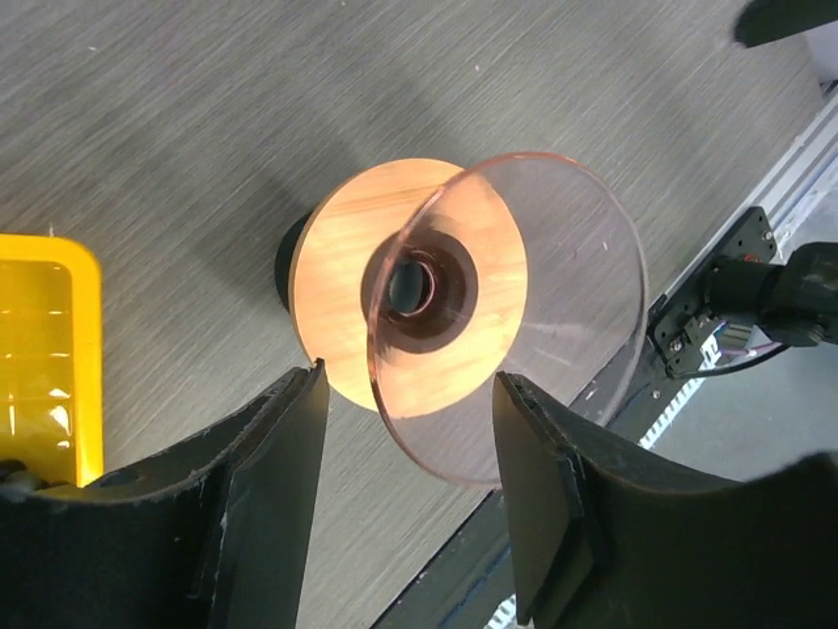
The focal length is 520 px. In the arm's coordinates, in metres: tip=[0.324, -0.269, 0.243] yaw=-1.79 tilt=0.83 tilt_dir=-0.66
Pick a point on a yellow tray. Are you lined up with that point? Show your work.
Yellow tray: pixel (50, 281)
Going straight down, the gripper lands at: (329, 334)
Error right in the image ~ -0.124 m
Error up in the image ~ 0.018 m
Image right, in the arm's axes = (cos(yaw), sin(yaw)) = (cos(-1.79), sin(-1.79)) = (-0.217, -0.976)
Image up, in the arm's axes = (-sin(yaw), cos(yaw)) = (0.976, -0.217)
Move = error right * image right + error up * image up = -0.124 * (-0.217, -0.976) + 0.018 * (0.976, -0.217) = (0.044, 0.117) m
Goal = tip + move = (0.324, -0.269) + (0.044, 0.117) = (0.368, -0.152) m
Distance to move = sqrt(0.044**2 + 0.117**2) = 0.125 m
Lined up (within 0.02 m)? 0.125 >= 0.02, so no
